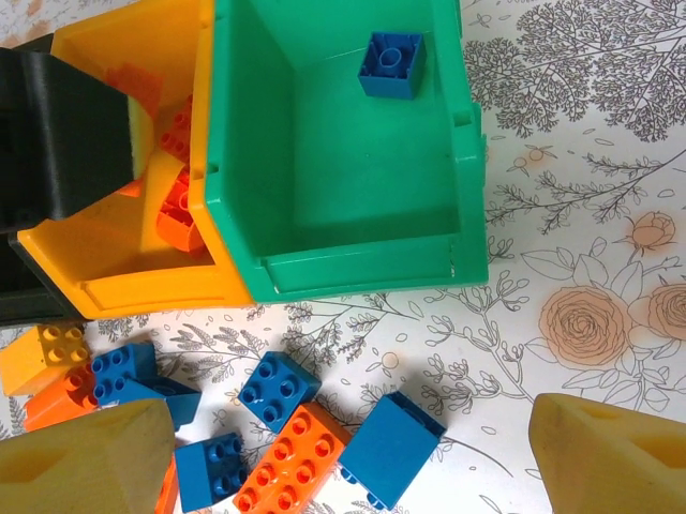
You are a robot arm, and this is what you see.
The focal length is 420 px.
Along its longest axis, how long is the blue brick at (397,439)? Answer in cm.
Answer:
~4.5cm
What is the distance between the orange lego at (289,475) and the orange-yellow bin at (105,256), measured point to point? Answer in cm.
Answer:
~17.8cm
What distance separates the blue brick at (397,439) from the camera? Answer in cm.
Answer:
~18.6cm
